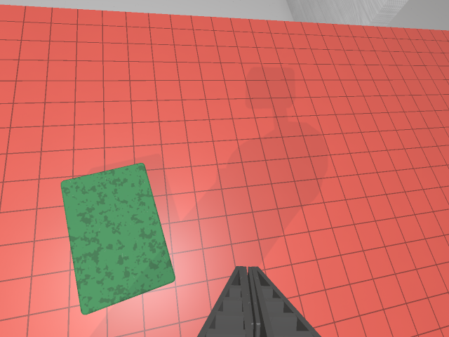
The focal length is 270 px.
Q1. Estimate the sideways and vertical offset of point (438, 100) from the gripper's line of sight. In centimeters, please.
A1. right 28.4, then up 10.3

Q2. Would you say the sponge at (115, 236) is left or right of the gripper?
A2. left

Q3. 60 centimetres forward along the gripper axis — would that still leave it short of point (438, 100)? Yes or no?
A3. no

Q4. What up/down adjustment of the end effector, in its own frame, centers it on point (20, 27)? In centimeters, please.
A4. up 17.2

